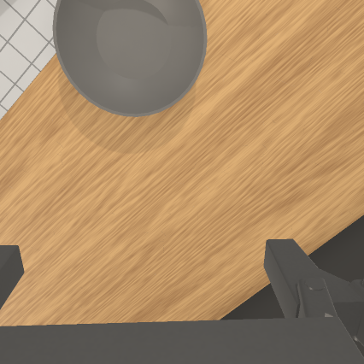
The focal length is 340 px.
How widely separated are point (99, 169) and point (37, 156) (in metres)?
0.070

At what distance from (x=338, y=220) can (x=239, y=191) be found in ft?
0.454

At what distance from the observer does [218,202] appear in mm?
416

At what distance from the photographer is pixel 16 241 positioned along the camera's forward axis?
1.388 feet

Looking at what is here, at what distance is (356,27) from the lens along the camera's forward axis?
34.5cm

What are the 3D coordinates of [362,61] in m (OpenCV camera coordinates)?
(0.191, -0.127, 0.359)

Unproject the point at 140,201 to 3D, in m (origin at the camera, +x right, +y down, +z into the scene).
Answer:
(-0.050, 0.024, 0.410)

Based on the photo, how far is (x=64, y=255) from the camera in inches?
17.13

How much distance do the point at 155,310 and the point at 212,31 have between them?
0.368 meters

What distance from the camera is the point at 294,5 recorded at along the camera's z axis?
33.4cm

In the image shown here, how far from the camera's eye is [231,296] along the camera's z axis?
47.5 centimetres

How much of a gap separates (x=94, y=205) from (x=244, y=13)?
268 mm

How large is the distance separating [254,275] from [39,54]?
374 millimetres

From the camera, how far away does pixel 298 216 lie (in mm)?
429

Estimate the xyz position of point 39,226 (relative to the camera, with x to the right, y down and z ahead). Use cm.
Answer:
(-17.6, 5.6, 41.7)

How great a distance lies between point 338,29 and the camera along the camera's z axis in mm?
345

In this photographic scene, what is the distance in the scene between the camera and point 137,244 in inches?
17.08
